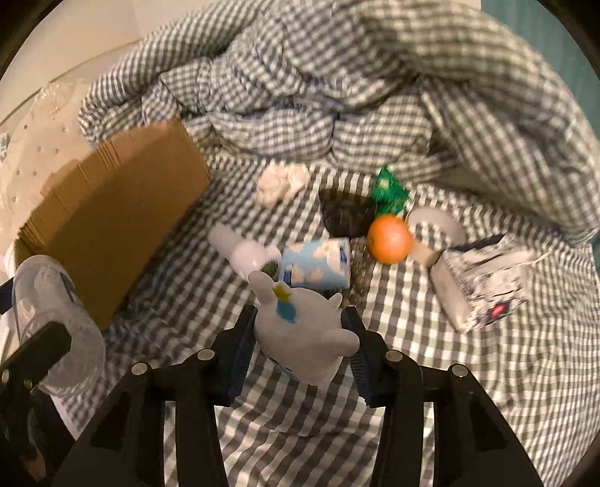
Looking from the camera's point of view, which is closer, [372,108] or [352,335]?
[352,335]

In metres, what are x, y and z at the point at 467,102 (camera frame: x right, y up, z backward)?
(0.203, 0.181, -0.182)

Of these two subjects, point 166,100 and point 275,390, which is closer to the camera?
point 275,390

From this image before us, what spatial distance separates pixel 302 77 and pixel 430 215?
0.29 metres

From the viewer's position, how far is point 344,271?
0.22 metres

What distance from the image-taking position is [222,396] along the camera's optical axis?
2.48 inches

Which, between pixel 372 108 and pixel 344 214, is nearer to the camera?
pixel 344 214

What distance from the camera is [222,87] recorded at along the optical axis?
0.36m

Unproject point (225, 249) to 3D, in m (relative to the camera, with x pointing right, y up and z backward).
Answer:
(-0.087, 0.002, -0.263)

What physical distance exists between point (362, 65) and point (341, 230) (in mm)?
252

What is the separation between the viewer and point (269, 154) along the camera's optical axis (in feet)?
1.30

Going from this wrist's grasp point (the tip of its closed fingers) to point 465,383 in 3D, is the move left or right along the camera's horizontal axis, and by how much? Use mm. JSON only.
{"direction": "right", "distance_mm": 56}

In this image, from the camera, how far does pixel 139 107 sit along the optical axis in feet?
1.26

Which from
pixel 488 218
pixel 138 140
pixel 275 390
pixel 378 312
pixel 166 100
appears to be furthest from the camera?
pixel 166 100

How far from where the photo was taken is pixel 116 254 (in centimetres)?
18.7

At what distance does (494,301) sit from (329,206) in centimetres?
22.0

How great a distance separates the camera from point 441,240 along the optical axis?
0.27 m

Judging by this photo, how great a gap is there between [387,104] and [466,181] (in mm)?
178

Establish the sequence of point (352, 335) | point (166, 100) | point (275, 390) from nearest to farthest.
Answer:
point (352, 335), point (275, 390), point (166, 100)

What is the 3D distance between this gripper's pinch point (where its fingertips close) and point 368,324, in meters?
0.11

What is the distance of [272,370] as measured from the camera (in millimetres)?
195

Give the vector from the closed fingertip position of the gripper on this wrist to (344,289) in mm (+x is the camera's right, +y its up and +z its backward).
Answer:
(43, -1, -97)

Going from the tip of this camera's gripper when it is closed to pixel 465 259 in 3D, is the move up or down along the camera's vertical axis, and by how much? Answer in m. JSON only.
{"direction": "up", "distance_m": 0.028}

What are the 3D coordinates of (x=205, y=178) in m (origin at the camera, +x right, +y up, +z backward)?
(-0.134, 0.102, -0.297)

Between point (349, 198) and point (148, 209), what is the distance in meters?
0.24

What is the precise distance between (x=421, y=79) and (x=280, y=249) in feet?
1.05

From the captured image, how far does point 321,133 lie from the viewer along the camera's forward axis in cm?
36.0
